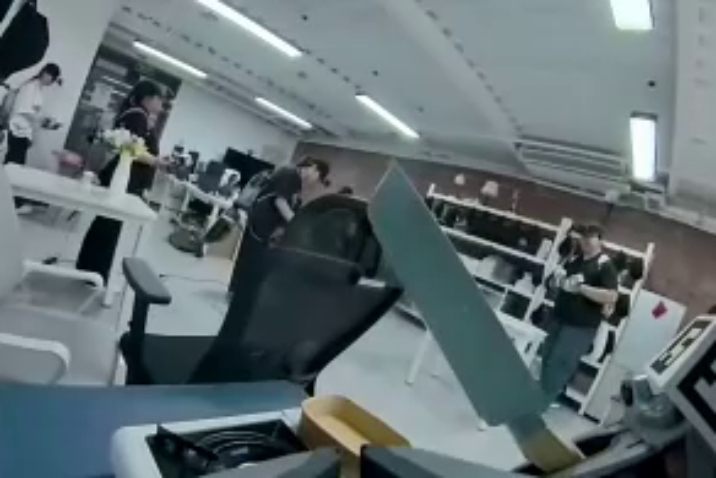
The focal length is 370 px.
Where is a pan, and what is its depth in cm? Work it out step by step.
Position in the image: (452, 297)
Edge pixels: (439, 344), (493, 310)
Size in pixels = sqrt((493 - 439)**2 + (344 - 310)**2) = 64 px
Physical size ~ 3.9 cm
Distance = focal length * physical size / size in pixels = 370 * 3.9 / 64 = 22.5 cm
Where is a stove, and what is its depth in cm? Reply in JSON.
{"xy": [209, 444], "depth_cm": 44.9}
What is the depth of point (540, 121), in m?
3.790
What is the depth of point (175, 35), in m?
4.550
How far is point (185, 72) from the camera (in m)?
4.834
